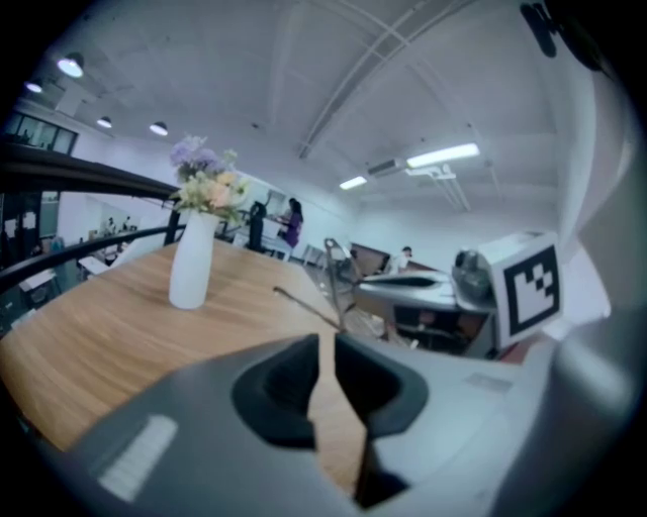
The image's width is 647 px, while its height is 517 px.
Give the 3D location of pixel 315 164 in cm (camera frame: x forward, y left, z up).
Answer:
(462.2, 28.7, 319.7)

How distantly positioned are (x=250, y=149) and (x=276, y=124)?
1163 mm

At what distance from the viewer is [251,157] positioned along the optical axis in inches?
150.78

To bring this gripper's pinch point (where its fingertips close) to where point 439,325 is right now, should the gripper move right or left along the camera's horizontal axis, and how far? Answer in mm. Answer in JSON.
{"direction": "right", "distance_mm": 88}

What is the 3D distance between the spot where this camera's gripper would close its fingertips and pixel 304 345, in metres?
0.03

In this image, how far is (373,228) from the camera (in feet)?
16.00

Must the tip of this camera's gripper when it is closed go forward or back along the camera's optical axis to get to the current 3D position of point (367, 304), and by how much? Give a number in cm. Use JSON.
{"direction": "forward", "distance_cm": 3.8}

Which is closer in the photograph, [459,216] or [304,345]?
[304,345]

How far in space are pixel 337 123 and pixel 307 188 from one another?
8.305 feet

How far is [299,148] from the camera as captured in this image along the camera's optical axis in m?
4.15

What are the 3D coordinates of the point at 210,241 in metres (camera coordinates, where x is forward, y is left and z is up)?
(0.307, 0.266, 0.040)

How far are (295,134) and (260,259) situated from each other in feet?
13.84

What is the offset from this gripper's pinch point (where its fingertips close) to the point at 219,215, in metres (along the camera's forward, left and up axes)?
(0.176, 0.235, 0.148)

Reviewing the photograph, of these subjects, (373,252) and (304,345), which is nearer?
(304,345)

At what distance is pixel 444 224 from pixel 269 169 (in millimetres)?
5043

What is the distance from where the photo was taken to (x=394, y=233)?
4040 millimetres

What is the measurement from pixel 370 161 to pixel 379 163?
248 millimetres

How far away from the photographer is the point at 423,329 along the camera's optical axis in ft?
0.37

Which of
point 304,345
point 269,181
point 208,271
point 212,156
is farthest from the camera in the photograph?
point 269,181

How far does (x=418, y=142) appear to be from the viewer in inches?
86.08

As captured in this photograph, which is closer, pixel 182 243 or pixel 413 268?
pixel 182 243

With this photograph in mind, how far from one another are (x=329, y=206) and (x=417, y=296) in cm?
552.3

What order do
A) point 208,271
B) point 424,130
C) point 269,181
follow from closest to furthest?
point 208,271, point 424,130, point 269,181

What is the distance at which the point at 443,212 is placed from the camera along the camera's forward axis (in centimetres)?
293.4

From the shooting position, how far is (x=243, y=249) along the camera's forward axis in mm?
983

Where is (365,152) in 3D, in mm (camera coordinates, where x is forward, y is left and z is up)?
(3198, -996, 2586)

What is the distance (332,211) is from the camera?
17.625 feet
